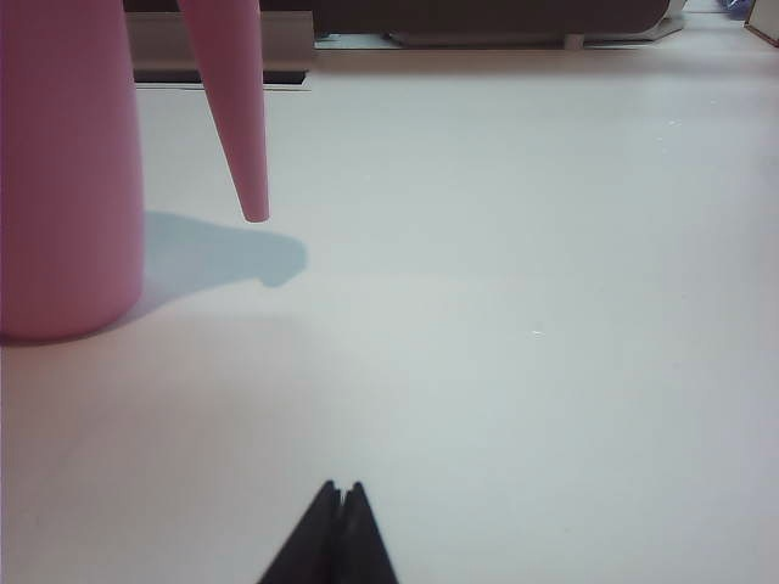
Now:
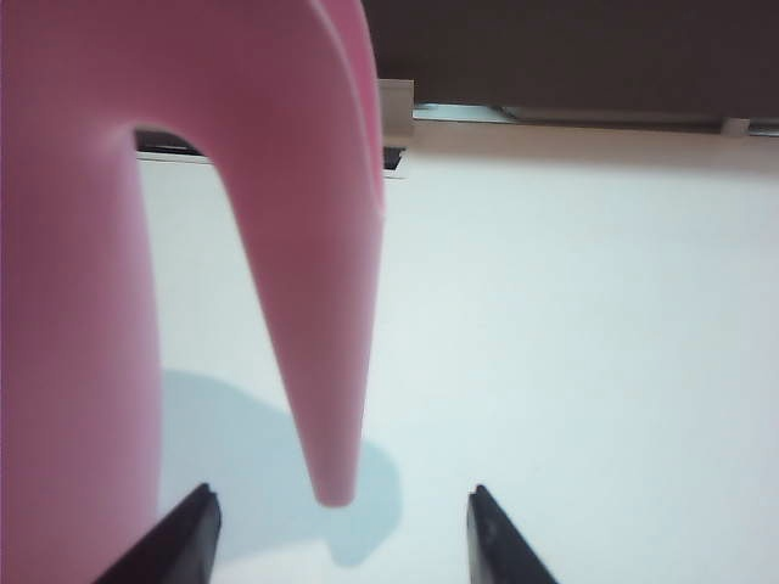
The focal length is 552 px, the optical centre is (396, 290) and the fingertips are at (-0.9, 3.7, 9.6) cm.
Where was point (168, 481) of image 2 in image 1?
[148, 263]
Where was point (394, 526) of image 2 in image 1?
[303, 268]
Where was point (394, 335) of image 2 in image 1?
[300, 184]
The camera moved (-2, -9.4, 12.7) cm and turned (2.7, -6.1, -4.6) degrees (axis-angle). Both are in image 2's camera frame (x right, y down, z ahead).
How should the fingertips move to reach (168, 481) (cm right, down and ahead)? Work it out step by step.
In image 1: (148, 263)
Lens distortion: small
Corrected for the turn = (148, 263) rotated by (-2.7, 6.1, 4.6) degrees = (218, 273)
Shift in y = 273 − 481 = -208 px
Pixels from centre = 273 − 290 = -17 px
Depth = (focal length × move down − pixels from centre × move ahead) ÷ shift = (552 × (-9.4) − (-17) × 12.7) ÷ (-208) = (-5188.8 − (-215.9)) ÷ (-208) = -4972.9 ÷ (-208) = 23.9 cm
Right of the camera = (x − centre x) × depth ÷ focal length = (168 − 396) × 23.9 ÷ 552 = -9.9 cm
Down from the camera = (y − centre y) × depth ÷ focal length = (481 − 290) × 23.9 ÷ 552 = 8.3 cm
Offset = (right, down, depth) − fingertips = (-9.9, 8.3, 23.9) − (-0.9, 3.7, 9.6) = (-9.0, 4.6, 14.3) cm
Between the fingers? no
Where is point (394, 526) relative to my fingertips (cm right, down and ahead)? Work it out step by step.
In image 1: (303, 268)
Lens distortion: small
Corrected for the turn = (303, 268) rotated by (-2.7, 6.1, 4.6) degrees = (364, 289)
Shift in y = 289 − 526 = -237 px
Pixels from centre = 289 − 290 = -1 px
Depth = (focal length × move down − pixels from centre × move ahead) ÷ shift = (552 × (-9.4) − (-1) × 12.7) ÷ (-237) = (-5188.8 − (-12.7)) ÷ (-237) = -5176.1 ÷ (-237) = 21.8 cm
Right of the camera = (x − centre x) × depth ÷ focal length = (394 − 396) × 21.8 ÷ 552 = -0.1 cm
Down from the camera = (y − centre y) × depth ÷ focal length = (526 − 290) × 21.8 ÷ 552 = 9.3 cm
Offset = (right, down, depth) − fingertips = (-0.1, 9.3, 21.8) − (-0.9, 3.7, 9.6) = (0.8, 5.6, 12.2) cm
Between the fingers? no
